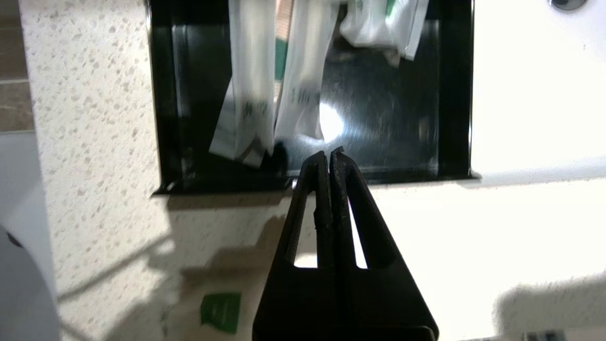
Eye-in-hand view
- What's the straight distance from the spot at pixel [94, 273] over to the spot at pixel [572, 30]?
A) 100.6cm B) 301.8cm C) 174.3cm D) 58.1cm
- D)
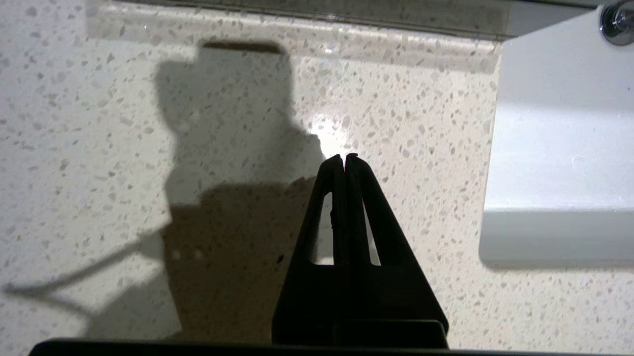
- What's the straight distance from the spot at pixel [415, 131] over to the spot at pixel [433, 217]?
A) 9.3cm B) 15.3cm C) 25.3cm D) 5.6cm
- D)
